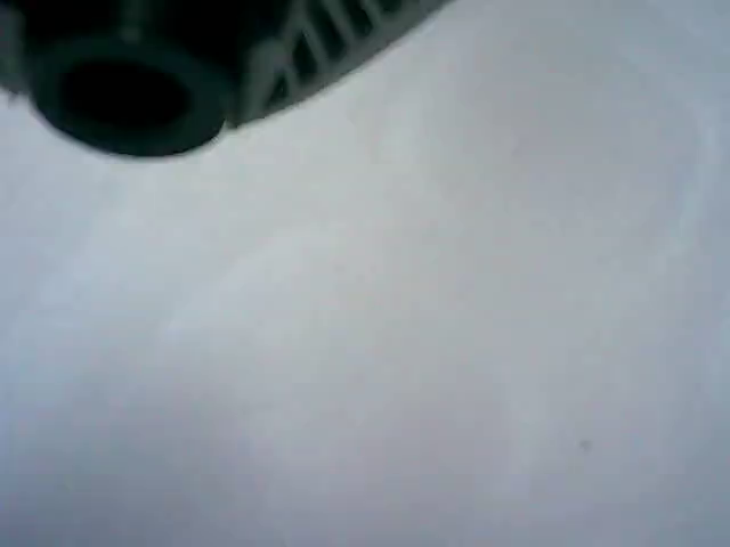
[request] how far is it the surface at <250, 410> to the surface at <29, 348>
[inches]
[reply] Roughly 3.5 in.
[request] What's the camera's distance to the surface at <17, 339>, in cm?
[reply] Roughly 20.1 cm.
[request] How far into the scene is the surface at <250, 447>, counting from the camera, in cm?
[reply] Roughly 21.8 cm.
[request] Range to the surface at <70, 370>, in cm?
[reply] Roughly 20.6 cm.
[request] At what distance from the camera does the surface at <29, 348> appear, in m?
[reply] Roughly 0.202 m.
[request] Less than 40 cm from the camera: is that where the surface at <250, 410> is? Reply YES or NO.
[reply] YES.
